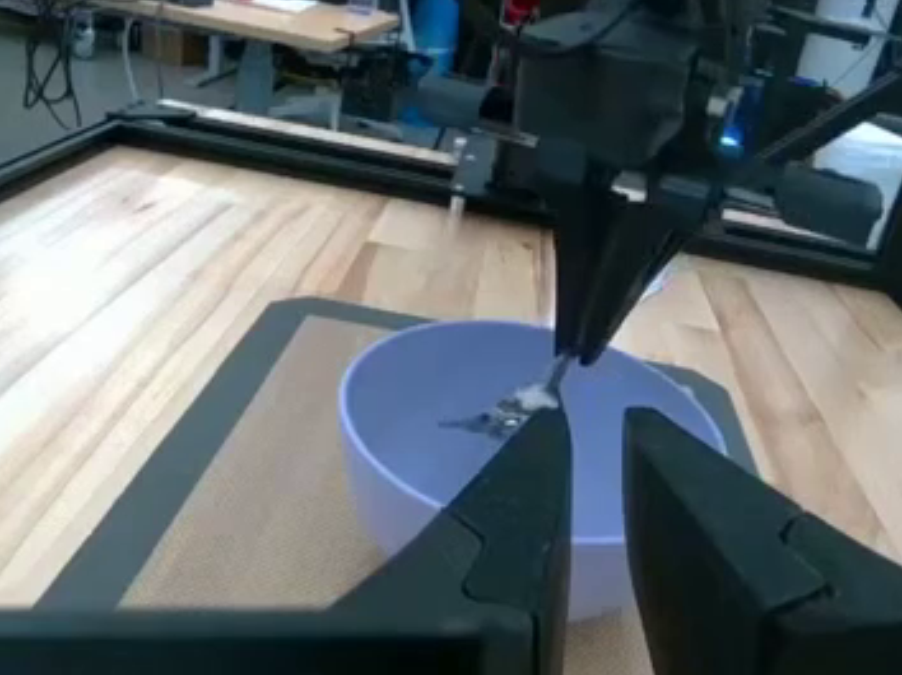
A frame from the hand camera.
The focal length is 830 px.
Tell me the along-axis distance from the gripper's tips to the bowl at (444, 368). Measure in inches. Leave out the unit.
9.5
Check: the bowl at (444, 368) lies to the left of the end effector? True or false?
true
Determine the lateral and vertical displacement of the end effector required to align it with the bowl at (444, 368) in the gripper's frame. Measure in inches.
left: 1.9, down: 3.8
